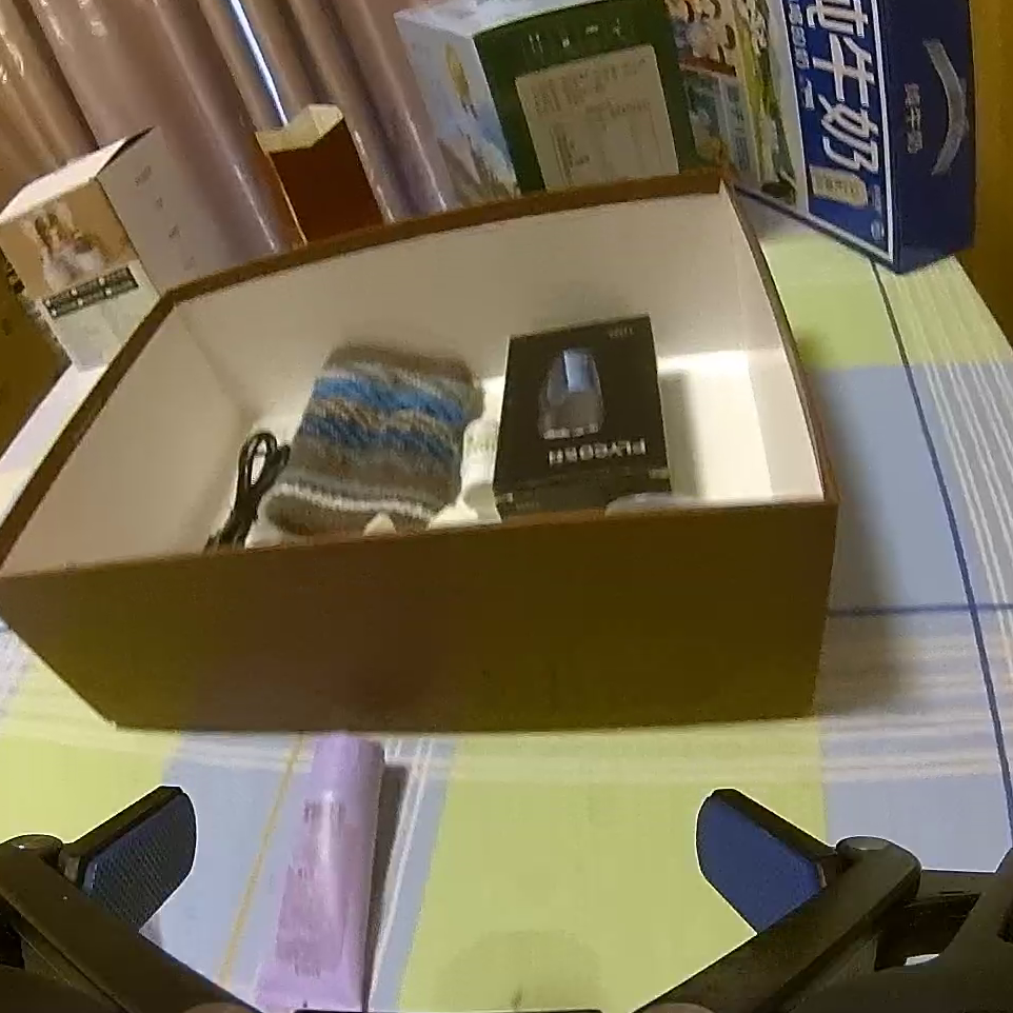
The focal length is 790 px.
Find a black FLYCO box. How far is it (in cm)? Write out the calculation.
Pixel: (580, 441)
Edge pixels: (501, 426), (661, 407)
Size in the image = √((661 − 501)² + (426 − 407)²) = 161 px
Physical size ≈ 7.6 cm
Distance = focal length × physical size ÷ size in the image = 790 × 7.6 ÷ 161 = 37.3 cm
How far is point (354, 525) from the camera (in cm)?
38.1
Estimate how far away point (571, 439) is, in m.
0.35
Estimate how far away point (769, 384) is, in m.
0.33
